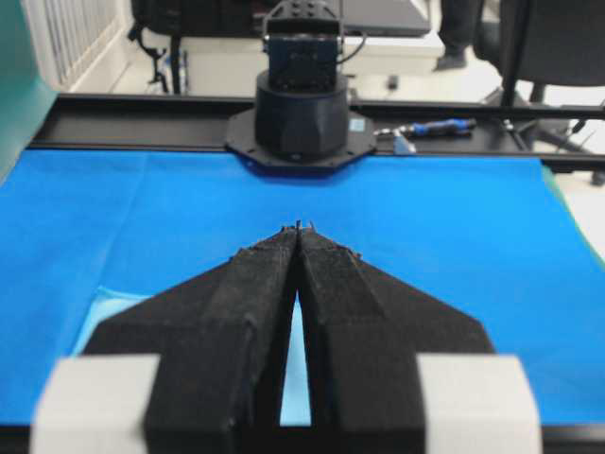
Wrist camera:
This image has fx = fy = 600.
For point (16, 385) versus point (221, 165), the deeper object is point (221, 165).
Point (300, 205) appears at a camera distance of 712mm.
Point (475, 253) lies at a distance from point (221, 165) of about 348mm.
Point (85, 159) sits 809mm from the camera.
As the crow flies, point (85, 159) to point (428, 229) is 461mm.
